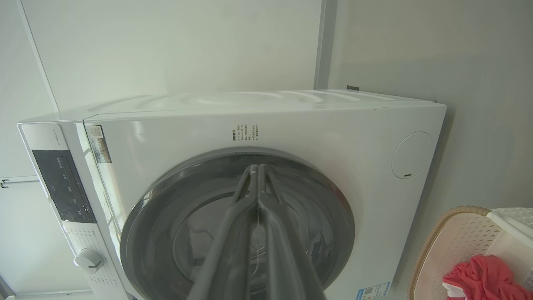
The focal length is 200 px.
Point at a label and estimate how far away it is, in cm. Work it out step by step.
Pixel: (245, 132)
Edges: (232, 132), (259, 132)
Span in pixels = 259 - 232 = 27 px
Actual span ≈ 5.1 cm
Distance from the camera = focal length * actual span / span in pixels = 200 * 5.1 / 27 = 37.8 cm
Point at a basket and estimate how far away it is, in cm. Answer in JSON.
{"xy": [474, 230], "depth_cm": 33.3}
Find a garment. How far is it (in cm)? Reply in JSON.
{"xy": [480, 276], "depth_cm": 33.8}
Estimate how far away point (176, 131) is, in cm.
36.7
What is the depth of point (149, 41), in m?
0.810
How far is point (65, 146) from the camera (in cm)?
39.1
